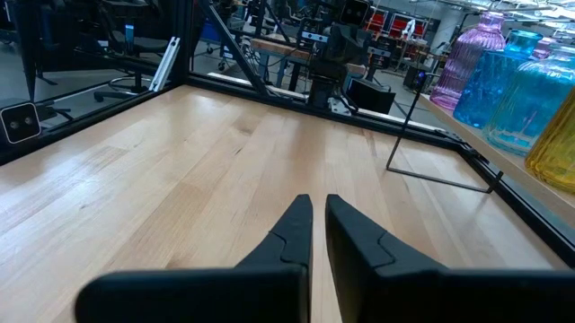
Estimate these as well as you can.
Could you tell me how far apart point (130, 44) and point (368, 94) really are? Answer in millimetres.
Answer:
2592
Which one is farther, camera-wise: point (330, 159) or point (437, 23)?
Answer:
point (437, 23)
farther from camera: point (368, 94) or point (230, 152)?
Answer:
point (368, 94)
Which is at less depth: point (130, 44) or point (119, 187)?
Answer:
point (119, 187)
Compute the depth of point (551, 83) in camera coordinates. Answer in millimetres.
Answer:
247
If you measured straight from point (330, 159) to point (119, 187) with a ruler, what would you get? Answer in millimetres.
Answer:
339
Straight-line distance, point (551, 83) to point (230, 152)? Answer in millimetres.
Answer:
396
